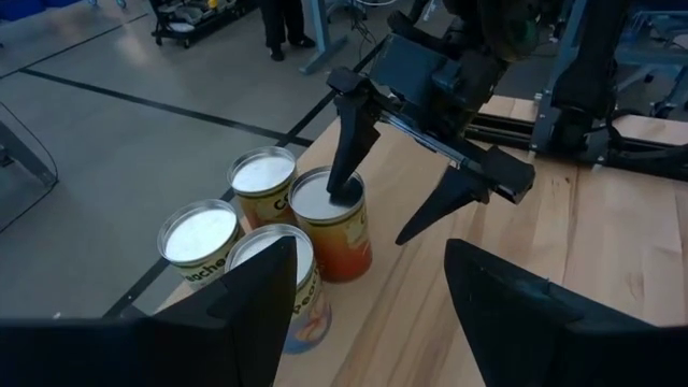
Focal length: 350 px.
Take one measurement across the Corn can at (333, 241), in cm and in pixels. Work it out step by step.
Actual span: about 11.4 cm
Edges: (324, 168), (338, 282)
Span in the image = sqrt((338 - 324)^2 + (282 - 168)^2) = 115 px
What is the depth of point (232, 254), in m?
0.27
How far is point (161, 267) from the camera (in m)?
1.63
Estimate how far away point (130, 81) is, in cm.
312.4
